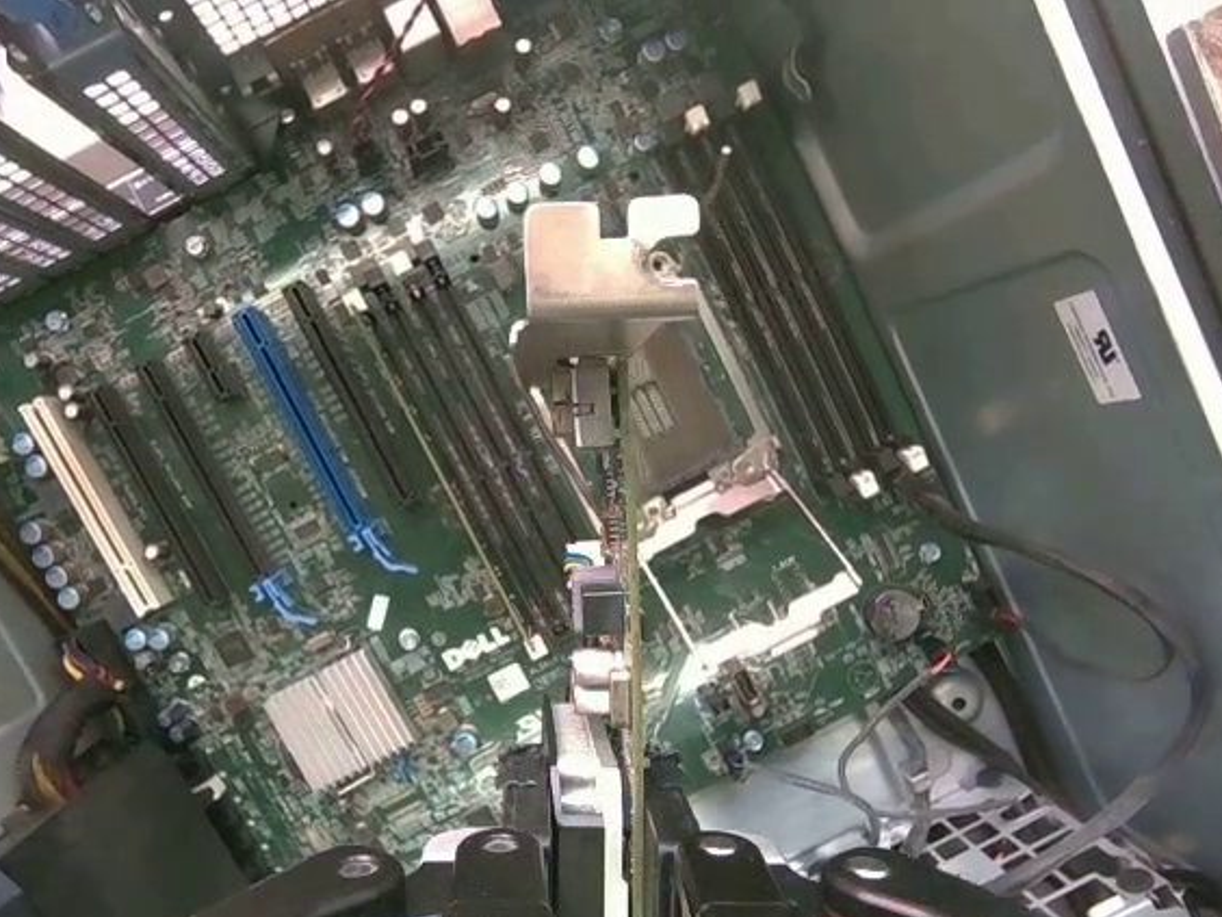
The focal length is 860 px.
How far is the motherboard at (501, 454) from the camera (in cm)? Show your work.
True size ≈ 30.7 cm
Opposite edges: (130, 654), (846, 270)
Apparent size = √((846 − 130)² + (654 − 270)²) = 812 px
Distance from the camera = focal length × true size / apparent size = 860 × 30.7 / 812 = 32.5 cm
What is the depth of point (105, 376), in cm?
31.4
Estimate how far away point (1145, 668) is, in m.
0.26
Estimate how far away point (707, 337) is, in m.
0.32
